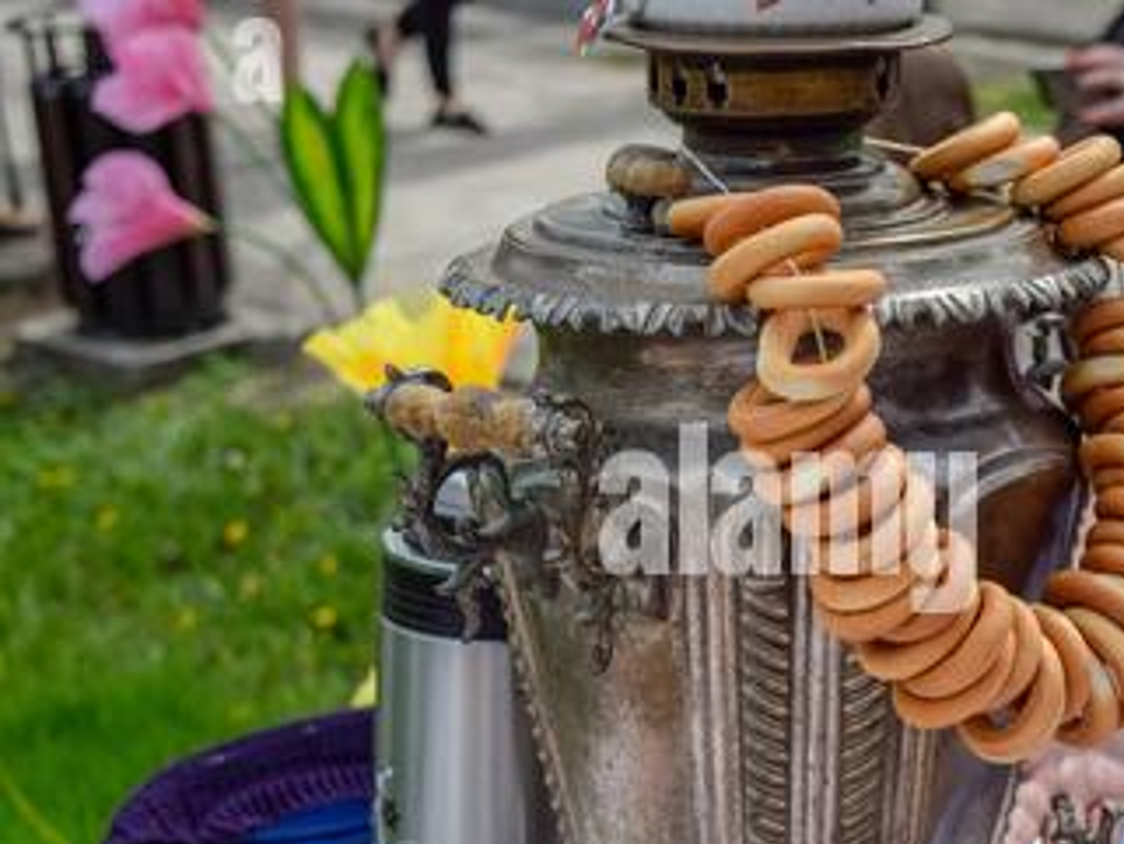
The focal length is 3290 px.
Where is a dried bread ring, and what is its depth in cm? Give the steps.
Location: (765, 211)
Endpoints: (702, 236), (831, 194)
Apparent size = sqrt((831 - 702)^2 + (236 - 194)^2) = 136 px
Physical size ≈ 5.1 cm
Depth = focal length * physical size / apparent size = 3290 * 5.1 / 136 = 123.4 cm
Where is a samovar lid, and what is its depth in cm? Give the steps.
Location: (772, 145)
Endpoints: (449, 271), (1094, 257)
Apparent size = sqrt((1094 - 449)^2 + (271 - 257)^2) = 645 px
Physical size ≈ 25.3 cm
Depth = focal length * physical size / apparent size = 3290 * 25.3 / 645 = 129.0 cm
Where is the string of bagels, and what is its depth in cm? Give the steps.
Location: (891, 506)
Endpoints: (821, 190), (1094, 744)
Apparent size = sqrt((1094 - 821)^2 + (744 - 190)^2) = 618 px
Physical size ≈ 23.5 cm
Depth = focal length * physical size / apparent size = 3290 * 23.5 / 618 = 125.1 cm
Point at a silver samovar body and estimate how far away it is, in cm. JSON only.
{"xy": [740, 670], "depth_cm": 129.7}
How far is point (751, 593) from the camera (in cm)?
127.8
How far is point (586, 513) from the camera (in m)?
1.272
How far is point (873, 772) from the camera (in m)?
1.324
